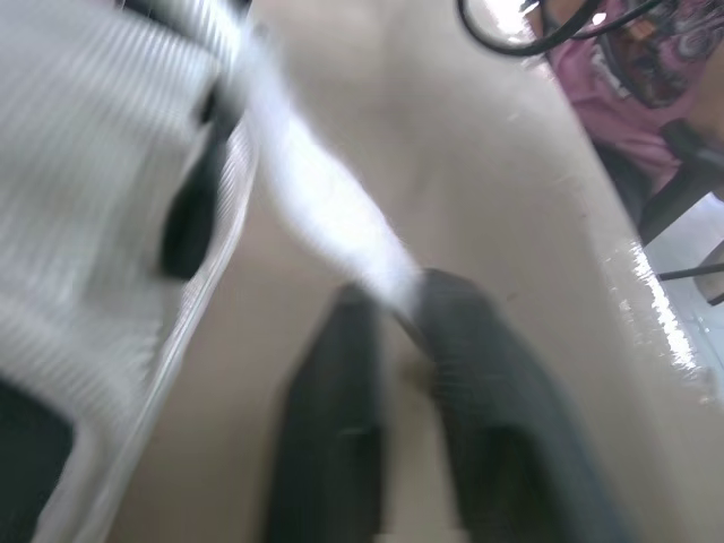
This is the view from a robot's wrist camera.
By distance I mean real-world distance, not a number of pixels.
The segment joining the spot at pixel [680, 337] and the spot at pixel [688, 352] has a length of 7 millimeters.
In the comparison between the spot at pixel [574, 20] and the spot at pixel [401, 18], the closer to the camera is the spot at pixel [574, 20].
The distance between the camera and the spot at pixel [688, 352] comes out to 191 millimeters.
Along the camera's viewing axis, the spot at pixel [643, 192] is 777 millimeters out.
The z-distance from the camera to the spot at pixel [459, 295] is 79 millimeters.
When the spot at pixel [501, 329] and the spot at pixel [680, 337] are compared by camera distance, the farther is the spot at pixel [680, 337].
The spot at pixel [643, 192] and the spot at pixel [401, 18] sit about 687 millimeters from each other.
